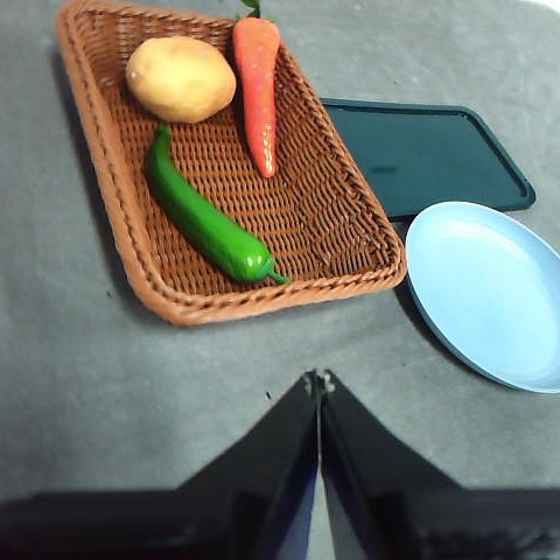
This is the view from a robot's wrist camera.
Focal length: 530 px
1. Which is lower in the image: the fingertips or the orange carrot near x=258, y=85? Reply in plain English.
The fingertips are lower in the image.
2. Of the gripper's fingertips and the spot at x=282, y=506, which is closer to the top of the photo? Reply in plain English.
The gripper's fingertips are closer to the top edge than the spot at x=282, y=506.
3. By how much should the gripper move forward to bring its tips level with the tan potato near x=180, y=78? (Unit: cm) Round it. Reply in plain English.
Projected onto the approach axis, the distance from the fingertips to the tan potato near x=180, y=78 comes to 32cm.
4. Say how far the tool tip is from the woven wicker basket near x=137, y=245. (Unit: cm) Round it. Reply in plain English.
The gap between the jaw tips and the woven wicker basket near x=137, y=245 is about 21cm.
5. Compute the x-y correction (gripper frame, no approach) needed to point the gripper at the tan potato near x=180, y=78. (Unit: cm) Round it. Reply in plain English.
To center the tan potato near x=180, y=78 on the tool axis, the gripper moves 11cm to the left and 7cm up.
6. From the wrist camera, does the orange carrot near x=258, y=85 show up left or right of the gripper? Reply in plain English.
In the photo, the orange carrot near x=258, y=85 is found to the left of the gripper.
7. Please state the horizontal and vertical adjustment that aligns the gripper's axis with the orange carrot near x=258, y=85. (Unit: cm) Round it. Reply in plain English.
Aligning the claw with the orange carrot near x=258, y=85 in the gripper frame takes 5cm to the left and 7cm up.
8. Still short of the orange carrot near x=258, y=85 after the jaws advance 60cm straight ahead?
No.
